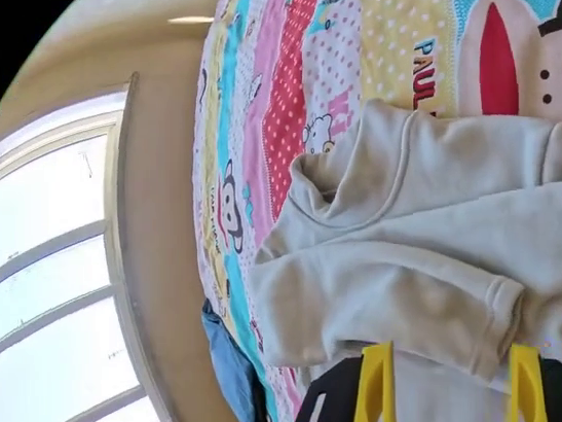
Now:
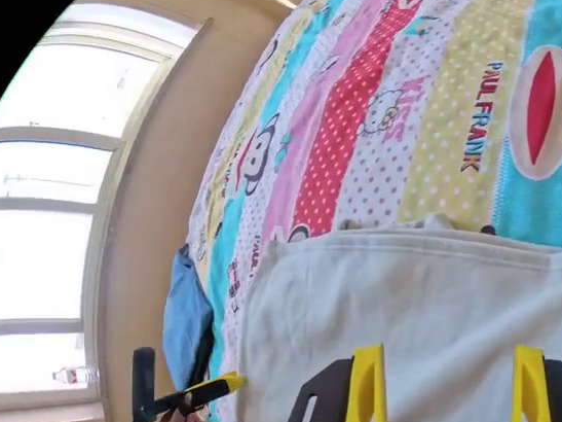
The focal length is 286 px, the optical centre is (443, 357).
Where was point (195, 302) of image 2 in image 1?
[234, 356]
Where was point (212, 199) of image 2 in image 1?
[210, 255]
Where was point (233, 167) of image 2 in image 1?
[215, 222]
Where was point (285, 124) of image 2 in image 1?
[239, 173]
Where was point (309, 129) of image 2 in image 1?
[261, 179]
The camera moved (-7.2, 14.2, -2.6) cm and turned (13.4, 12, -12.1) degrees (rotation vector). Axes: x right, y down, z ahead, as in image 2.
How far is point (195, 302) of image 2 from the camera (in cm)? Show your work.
In image 1: (234, 356)
Lens distortion: too large to triangulate
Depth ≈ 56.2 cm
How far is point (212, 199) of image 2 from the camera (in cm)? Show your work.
In image 1: (210, 255)
Lens distortion: too large to triangulate
Depth ≈ 56.6 cm
